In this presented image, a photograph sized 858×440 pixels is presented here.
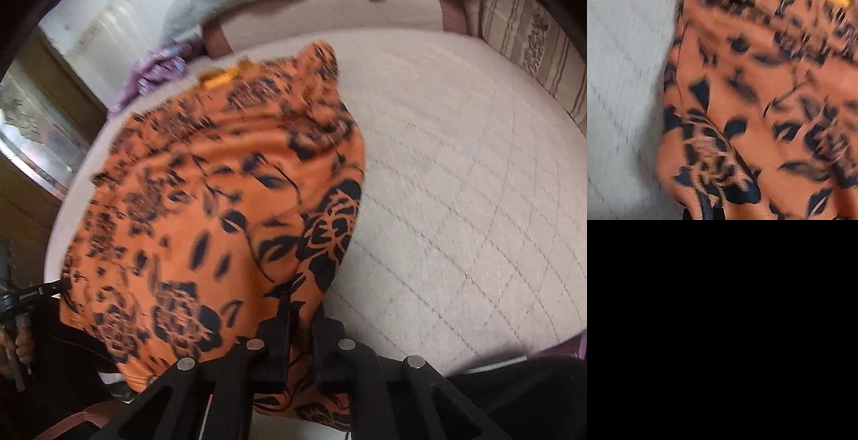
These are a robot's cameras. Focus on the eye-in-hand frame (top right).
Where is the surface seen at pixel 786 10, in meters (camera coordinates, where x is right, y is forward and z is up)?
(0.069, 0.246, 0.108)

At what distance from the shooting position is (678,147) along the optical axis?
4.82 inches

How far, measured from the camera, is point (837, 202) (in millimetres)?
159

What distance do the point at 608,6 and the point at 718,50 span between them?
9.6cm

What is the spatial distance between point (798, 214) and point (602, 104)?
137mm

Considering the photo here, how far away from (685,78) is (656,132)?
0.04 meters

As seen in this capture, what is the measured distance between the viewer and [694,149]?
124 mm

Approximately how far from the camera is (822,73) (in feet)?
0.73

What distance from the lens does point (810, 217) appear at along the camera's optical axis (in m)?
0.15

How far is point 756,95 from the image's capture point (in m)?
0.18

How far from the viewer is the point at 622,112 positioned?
135mm

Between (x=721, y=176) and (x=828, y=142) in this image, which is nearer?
(x=721, y=176)

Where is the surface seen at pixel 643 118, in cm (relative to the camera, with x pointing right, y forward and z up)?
(-4.5, 14.0, -0.4)

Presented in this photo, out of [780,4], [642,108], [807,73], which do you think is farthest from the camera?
[780,4]

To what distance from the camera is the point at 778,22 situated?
0.750 ft

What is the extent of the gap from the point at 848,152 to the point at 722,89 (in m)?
0.11

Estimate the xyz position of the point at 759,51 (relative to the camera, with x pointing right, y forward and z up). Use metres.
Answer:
(0.031, 0.204, 0.050)

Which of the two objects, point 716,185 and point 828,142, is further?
point 828,142

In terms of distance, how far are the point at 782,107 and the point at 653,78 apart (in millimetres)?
94

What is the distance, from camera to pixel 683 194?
0.344ft

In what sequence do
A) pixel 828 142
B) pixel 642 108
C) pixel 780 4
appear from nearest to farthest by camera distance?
pixel 642 108 < pixel 828 142 < pixel 780 4

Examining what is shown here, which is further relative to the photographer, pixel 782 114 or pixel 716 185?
pixel 782 114

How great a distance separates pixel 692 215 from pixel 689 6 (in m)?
0.16
